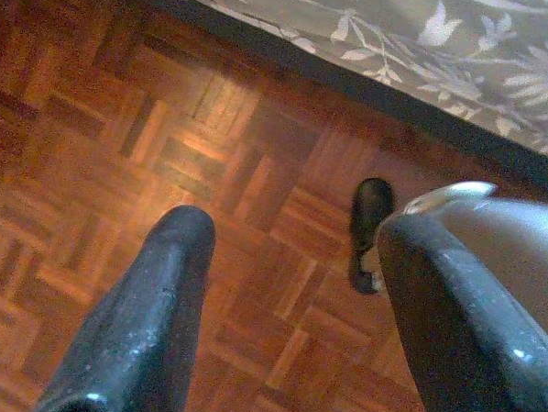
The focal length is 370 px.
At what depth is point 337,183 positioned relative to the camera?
2.218 feet

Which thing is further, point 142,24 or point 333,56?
point 142,24

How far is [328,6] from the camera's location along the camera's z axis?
35.0cm

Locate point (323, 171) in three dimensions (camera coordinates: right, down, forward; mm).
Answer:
(88, -64, 678)

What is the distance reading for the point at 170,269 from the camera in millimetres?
66

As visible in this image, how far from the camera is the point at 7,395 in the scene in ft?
2.61

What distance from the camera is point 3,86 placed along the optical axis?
2.503ft

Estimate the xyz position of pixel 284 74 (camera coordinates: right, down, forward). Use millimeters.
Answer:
(18, -239, 675)

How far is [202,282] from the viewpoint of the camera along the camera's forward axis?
8.4 cm

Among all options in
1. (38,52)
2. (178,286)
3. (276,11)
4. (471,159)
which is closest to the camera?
(178,286)

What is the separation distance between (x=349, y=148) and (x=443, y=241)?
61.0 centimetres

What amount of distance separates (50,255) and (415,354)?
2.777 ft

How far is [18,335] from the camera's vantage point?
2.582 ft

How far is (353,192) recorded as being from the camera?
673 millimetres

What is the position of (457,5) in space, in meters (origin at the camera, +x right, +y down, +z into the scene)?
(0.141, -0.154, 0.284)

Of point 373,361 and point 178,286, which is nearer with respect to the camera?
point 178,286

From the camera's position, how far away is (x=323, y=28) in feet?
1.28

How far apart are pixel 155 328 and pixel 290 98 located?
0.66m

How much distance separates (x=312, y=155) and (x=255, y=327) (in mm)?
346

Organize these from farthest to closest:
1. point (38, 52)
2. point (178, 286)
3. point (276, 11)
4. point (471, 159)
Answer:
point (38, 52) → point (471, 159) → point (276, 11) → point (178, 286)

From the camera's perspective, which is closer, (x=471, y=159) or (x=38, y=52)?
(x=471, y=159)

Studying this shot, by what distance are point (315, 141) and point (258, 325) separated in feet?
1.20

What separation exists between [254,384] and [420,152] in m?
0.54
